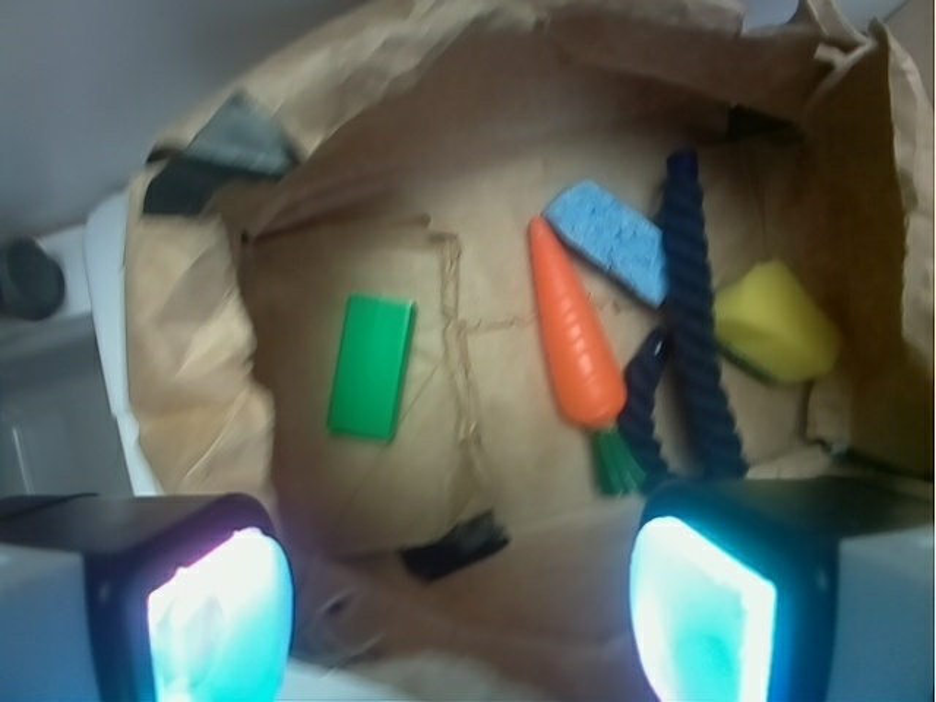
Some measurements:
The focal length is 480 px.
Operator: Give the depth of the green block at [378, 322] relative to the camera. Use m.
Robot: Looks like 0.215 m.
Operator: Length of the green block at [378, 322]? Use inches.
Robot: Somewhere around 2.4 in.
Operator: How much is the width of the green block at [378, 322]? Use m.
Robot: 0.030 m wide.
